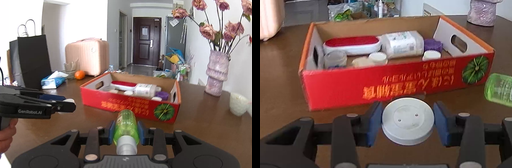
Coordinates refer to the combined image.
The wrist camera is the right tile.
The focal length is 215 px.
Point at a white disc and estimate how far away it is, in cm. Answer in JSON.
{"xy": [407, 124], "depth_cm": 13.6}
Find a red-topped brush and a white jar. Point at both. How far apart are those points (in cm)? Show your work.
Red-topped brush: at (351, 44), depth ≈ 45.0 cm
White jar: at (402, 44), depth ≈ 44.6 cm
Difference across the image ≈ 10.8 cm
Depth difference = 45.0 - 44.6 = 0.4 cm
Straight-line distance = sqrt(difference across the image^2 + depth difference^2) = sqrt(10.8^2 + 0.4^2) = 10.8 cm
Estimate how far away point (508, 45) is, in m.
0.585
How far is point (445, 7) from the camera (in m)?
1.426
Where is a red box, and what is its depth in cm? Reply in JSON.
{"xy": [399, 88], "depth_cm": 32.7}
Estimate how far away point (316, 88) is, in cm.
27.4
